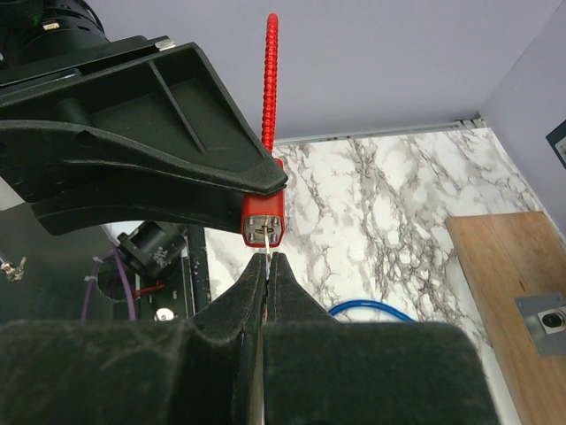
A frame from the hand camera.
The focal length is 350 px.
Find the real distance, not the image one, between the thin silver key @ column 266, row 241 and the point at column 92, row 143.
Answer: ~8.3 centimetres
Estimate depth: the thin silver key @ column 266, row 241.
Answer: ~15.9 centimetres
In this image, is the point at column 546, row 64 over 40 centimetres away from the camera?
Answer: yes
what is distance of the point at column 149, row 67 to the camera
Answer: ~15.2 centimetres
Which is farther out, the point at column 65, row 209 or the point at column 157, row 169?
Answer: the point at column 65, row 209
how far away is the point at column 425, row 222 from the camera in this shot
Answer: ~69.2 centimetres
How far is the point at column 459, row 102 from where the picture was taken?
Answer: ~84.0 centimetres
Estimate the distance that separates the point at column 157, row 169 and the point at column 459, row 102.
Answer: ~88.0 centimetres
